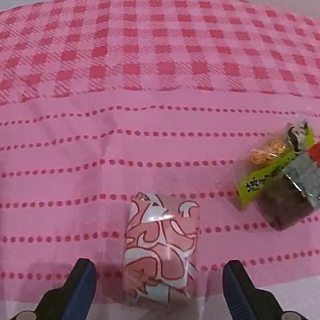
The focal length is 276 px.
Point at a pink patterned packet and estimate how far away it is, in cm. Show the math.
Location: (161, 249)
Opposite edges: (155, 302), (165, 196)
Span in pixels = √((165 − 155)² + (302 − 196)²) = 106 px
Physical span ≈ 4.7 cm
Depth = focal length × physical span ÷ span in pixels = 276 × 4.7 ÷ 106 = 12.2 cm
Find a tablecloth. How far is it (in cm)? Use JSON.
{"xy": [163, 60], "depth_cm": 19.6}
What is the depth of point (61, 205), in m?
0.146
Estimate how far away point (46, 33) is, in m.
0.211
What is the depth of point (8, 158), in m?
0.156
